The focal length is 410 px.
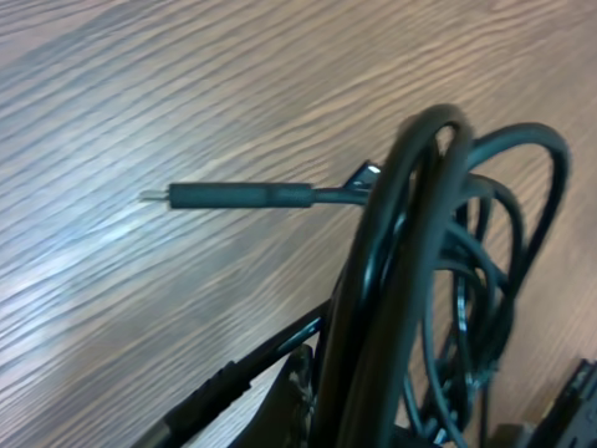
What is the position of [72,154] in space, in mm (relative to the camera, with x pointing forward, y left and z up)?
(256, 137, 42)

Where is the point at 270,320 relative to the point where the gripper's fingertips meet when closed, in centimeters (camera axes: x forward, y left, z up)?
(19.3, 2.6, -3.4)

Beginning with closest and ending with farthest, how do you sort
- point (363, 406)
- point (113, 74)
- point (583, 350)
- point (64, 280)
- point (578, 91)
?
point (363, 406)
point (64, 280)
point (113, 74)
point (583, 350)
point (578, 91)

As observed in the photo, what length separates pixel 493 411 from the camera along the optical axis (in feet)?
1.16

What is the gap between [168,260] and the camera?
26.8 cm

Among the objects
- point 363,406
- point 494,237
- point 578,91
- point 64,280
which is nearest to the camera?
point 363,406

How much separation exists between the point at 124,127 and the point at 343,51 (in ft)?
0.61

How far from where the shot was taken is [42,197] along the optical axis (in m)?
0.25

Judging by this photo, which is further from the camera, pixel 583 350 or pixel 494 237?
pixel 583 350

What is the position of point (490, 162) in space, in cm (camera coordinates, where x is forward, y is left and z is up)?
(39.1, -19.3, 6.2)

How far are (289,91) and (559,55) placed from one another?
0.36m

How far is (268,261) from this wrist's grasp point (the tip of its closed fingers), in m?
0.20

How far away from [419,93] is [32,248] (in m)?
0.32

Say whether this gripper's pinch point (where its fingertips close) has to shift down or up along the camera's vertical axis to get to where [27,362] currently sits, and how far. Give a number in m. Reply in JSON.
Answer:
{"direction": "down", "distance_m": 0.043}

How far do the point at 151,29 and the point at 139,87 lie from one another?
4.4 cm

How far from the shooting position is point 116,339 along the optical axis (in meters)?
0.25

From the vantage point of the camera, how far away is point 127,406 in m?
0.25

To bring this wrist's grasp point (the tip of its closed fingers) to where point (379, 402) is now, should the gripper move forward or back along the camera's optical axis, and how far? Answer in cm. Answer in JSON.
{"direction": "back", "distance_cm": 3.4}

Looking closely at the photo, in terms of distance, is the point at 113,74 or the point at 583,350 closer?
the point at 113,74

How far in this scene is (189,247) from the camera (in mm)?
274

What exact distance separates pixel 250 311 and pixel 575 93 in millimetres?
462

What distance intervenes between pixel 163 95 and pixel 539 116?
15.36 inches

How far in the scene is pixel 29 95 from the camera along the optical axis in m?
0.25

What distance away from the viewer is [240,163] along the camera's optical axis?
0.29m

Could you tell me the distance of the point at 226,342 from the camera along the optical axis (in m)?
0.28

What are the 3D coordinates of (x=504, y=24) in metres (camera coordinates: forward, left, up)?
(0.427, -0.227, 0.221)

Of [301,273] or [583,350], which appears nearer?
[301,273]
